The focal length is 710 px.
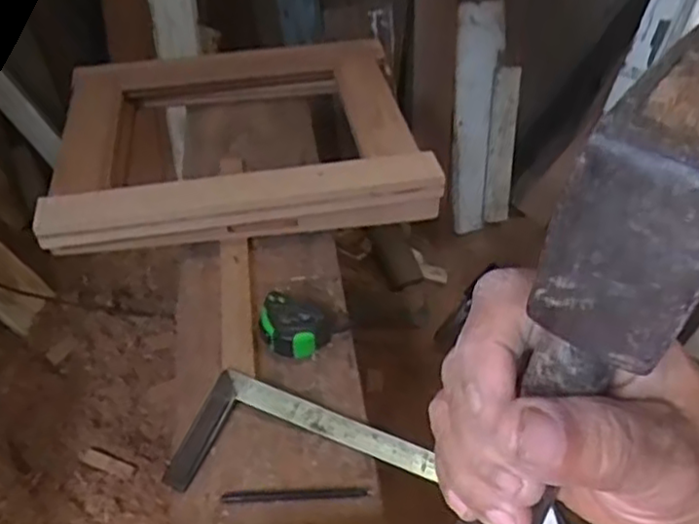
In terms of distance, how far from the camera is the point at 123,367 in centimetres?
141.3

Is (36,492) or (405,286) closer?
(36,492)

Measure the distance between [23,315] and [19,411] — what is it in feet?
0.753

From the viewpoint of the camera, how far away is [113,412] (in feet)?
4.422

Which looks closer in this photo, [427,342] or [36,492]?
[36,492]

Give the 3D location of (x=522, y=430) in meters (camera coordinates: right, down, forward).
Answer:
(0.047, 0.046, 0.192)

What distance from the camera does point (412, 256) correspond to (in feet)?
5.961

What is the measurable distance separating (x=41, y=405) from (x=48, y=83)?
2.512 feet

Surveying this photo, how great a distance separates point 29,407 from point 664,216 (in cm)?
138.3

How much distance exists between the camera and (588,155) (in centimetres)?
15.1

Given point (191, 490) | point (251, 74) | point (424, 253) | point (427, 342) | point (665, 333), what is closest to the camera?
point (665, 333)

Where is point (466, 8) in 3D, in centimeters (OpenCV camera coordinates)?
(26.6, -57.6, 160.1)

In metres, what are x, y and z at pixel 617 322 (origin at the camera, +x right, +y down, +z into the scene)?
(0.065, 0.015, 0.169)

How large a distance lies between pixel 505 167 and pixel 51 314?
4.003ft

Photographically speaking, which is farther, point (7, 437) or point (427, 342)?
point (427, 342)

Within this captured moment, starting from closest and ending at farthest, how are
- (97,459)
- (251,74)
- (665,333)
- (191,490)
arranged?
(665,333) → (191,490) → (251,74) → (97,459)

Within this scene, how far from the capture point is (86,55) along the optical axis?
150.4 centimetres

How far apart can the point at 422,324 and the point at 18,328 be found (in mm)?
898

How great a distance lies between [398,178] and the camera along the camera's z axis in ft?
2.836

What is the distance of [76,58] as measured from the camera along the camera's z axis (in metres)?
1.518

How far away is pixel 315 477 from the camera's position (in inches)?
27.10

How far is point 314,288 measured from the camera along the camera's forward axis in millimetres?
854

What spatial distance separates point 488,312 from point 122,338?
1342mm
